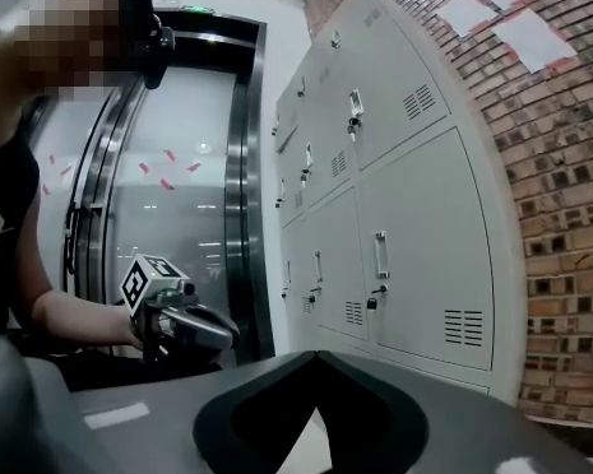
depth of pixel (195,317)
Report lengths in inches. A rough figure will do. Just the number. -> 9
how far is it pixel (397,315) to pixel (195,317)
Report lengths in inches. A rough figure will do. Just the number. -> 15
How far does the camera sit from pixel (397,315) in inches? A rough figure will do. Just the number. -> 14
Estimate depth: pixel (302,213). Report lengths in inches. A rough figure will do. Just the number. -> 31
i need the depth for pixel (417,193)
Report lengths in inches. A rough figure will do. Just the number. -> 13
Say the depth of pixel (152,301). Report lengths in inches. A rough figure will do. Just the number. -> 9
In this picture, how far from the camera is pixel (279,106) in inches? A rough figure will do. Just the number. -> 43
